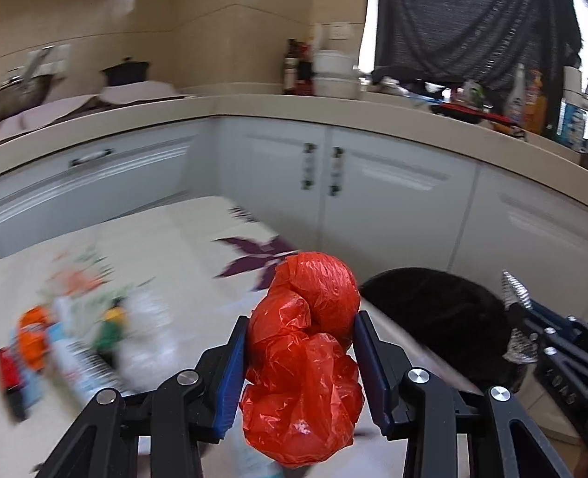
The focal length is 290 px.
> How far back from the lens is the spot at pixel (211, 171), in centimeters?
88.8 centimeters
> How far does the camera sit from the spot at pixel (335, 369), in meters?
0.089 meters
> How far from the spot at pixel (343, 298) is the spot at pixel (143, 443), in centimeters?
12.9 centimeters
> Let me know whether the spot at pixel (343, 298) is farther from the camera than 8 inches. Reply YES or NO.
NO
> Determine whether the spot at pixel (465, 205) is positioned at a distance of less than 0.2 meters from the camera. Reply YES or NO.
NO
